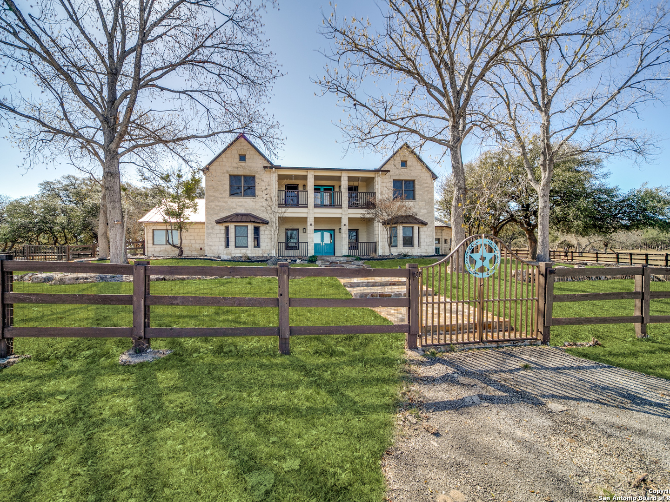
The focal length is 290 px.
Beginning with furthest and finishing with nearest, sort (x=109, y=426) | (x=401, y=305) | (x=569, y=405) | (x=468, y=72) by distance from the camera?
(x=468, y=72)
(x=401, y=305)
(x=569, y=405)
(x=109, y=426)

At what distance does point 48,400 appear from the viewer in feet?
9.91

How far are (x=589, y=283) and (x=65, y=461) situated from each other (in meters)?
16.2

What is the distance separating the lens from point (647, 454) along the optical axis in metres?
2.62

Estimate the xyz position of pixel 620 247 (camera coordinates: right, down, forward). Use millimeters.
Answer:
(38717, -385, 41696)

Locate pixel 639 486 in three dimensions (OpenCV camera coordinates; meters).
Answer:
(2.22, 1.73, 2.25)

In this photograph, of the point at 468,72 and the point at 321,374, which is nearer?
the point at 321,374

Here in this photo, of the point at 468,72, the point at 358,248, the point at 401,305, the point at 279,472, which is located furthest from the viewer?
the point at 358,248

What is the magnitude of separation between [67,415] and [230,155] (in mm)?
20984

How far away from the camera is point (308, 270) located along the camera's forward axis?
4512mm

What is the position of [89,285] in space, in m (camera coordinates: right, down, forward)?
(-8.37, 1.17, 9.52)

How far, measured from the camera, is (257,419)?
282 centimetres

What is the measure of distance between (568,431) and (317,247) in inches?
817

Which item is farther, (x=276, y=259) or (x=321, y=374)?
(x=276, y=259)

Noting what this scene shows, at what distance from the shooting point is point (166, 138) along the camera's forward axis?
14049 mm

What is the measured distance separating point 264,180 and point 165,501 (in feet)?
70.6

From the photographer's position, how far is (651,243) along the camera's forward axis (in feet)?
145

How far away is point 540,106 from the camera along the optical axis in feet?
49.7

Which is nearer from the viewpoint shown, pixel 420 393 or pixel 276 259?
pixel 420 393

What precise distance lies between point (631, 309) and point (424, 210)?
1607 centimetres

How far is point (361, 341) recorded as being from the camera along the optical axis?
5168 mm

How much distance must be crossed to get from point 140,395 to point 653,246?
2489 inches

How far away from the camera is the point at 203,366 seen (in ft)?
13.0
